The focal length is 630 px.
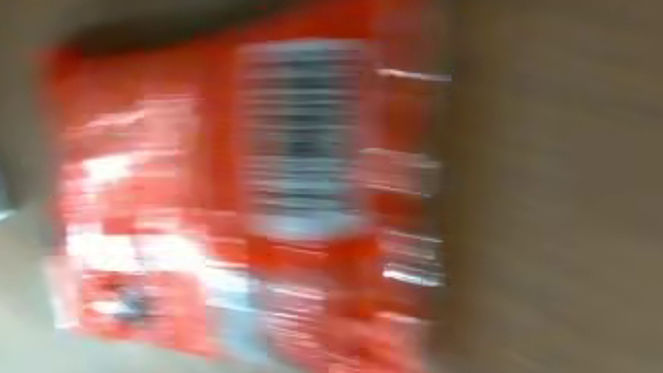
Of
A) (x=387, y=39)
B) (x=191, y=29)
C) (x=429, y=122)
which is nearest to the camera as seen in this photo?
(x=387, y=39)

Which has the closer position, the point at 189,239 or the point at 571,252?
the point at 571,252

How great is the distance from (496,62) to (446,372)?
0.083 metres

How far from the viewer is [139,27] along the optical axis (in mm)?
204

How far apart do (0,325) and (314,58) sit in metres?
0.302

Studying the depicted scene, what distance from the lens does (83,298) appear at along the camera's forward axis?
8.61 inches

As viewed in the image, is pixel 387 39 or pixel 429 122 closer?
pixel 387 39

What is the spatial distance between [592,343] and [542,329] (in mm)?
11

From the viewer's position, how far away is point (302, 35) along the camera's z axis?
13.9cm

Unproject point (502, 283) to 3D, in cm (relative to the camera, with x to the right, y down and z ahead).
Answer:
(4.1, 2.4, 15.6)

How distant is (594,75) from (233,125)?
79mm

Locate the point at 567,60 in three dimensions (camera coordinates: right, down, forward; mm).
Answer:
(47, -25, 134)

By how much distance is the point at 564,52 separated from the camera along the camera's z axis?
0.441 feet

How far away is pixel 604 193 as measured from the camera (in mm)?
137

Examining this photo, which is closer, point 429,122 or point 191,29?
point 429,122

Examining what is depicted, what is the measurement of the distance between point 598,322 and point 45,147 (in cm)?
22.1

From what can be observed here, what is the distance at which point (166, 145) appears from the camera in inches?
6.66

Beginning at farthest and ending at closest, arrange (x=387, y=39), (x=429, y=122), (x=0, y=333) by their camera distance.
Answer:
(x=0, y=333)
(x=429, y=122)
(x=387, y=39)

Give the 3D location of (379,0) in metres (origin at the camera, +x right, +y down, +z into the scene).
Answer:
(0.009, -0.038, 0.134)

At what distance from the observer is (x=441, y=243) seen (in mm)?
162

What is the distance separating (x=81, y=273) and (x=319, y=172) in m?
0.119

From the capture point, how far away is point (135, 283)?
196mm

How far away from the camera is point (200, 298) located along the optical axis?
17.7 centimetres
